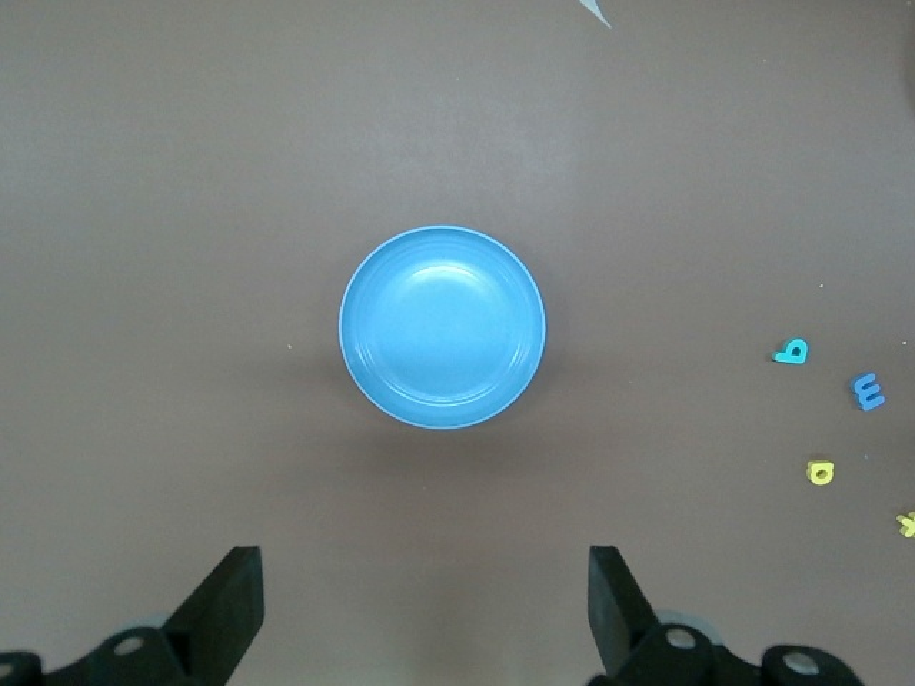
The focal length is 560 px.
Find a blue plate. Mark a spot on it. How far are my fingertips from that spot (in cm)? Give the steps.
Where the fingertips would meet: at (427, 558), depth ~ 16.4 cm
Blue plate: at (443, 320), depth ~ 54.9 cm
Ahead = object depth - fingertip depth = 54.9 - 16.4 = 38.5 cm
Right of the fingertips ~ -0.7 cm
Down from the fingertips ~ -9.0 cm
Straight-line distance = sqrt(ahead**2 + right**2 + down**2) = sqrt(38.5**2 + (-0.7)**2 + (-9.0)**2) = 39.5 cm
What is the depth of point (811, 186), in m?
0.535
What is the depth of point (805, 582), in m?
0.617
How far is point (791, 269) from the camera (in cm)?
55.0
